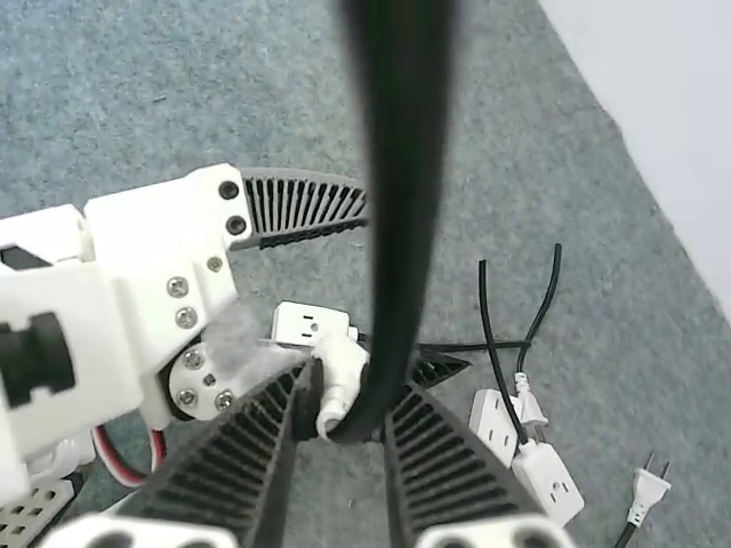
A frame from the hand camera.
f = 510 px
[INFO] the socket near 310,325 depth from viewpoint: 13.1 inches
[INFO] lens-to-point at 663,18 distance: 16.2 inches
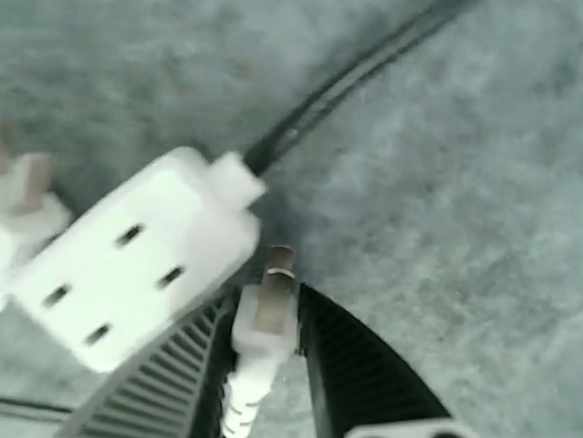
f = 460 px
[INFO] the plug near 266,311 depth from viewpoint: 4.3 inches
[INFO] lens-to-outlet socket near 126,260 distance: 4.1 inches
